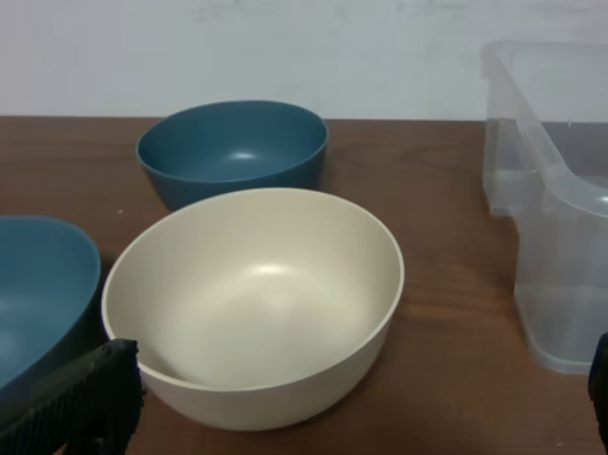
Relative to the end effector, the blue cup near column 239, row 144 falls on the left.
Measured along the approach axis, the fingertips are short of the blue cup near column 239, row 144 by 38.4 centimetres.
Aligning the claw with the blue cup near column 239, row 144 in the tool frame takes 12.0 centimetres left and 9.4 centimetres down.
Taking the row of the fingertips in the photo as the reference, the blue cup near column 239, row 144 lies above it.
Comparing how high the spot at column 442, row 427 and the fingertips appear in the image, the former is lower.
